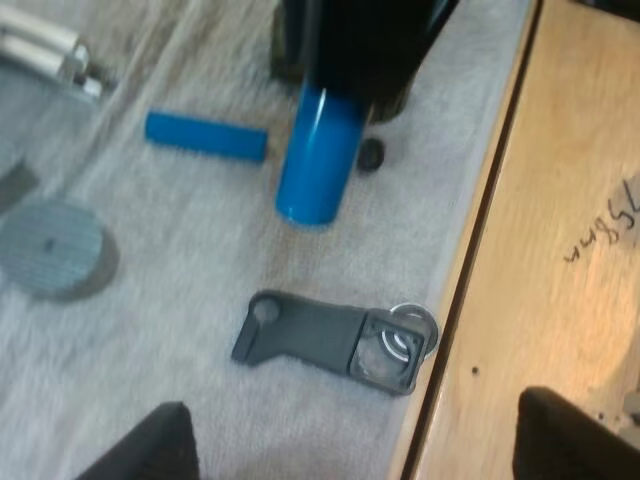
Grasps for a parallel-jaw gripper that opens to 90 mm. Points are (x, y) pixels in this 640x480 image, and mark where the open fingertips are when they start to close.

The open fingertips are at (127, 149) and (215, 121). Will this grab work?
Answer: No

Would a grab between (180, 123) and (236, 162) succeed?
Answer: No

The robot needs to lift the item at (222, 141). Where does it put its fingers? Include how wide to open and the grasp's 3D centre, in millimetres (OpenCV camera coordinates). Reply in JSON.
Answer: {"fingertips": [[200, 174], [215, 112]], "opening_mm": 39, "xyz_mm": [-69, -60, 340]}

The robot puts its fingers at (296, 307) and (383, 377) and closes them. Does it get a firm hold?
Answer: No

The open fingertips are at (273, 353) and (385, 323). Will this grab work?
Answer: No

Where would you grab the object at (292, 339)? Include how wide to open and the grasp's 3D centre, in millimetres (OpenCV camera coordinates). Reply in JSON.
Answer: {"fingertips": [[328, 398], [349, 289]], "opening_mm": 57, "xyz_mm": [4, 47, 312]}

